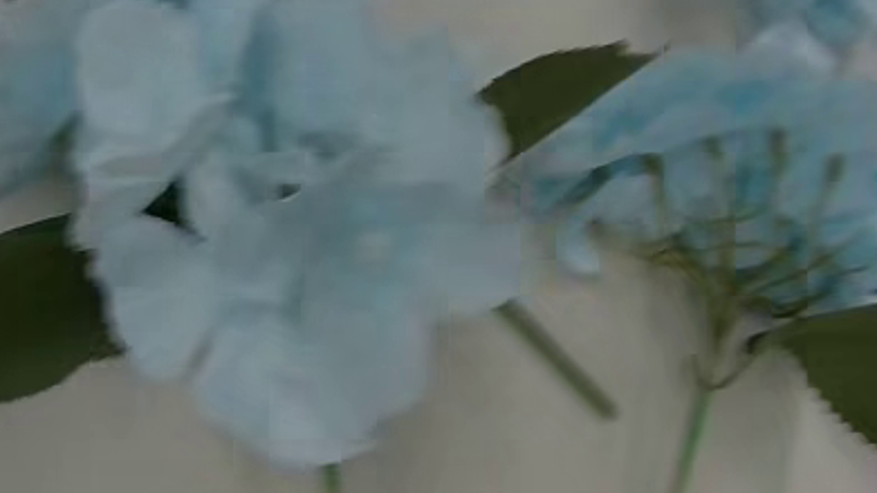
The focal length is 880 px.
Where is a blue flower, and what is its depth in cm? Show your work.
Position in the image: (326, 202)
Opposite edges: (267, 16), (331, 461)
Apparent size = √((331 - 267)² + (461 - 16)²) = 450 px
Real size ≈ 9.4 cm
Distance from the camera = focal length · real size / apparent size = 880 · 9.4 / 450 = 18.4 cm
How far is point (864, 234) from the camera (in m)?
0.304
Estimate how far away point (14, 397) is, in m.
0.226
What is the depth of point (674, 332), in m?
0.343
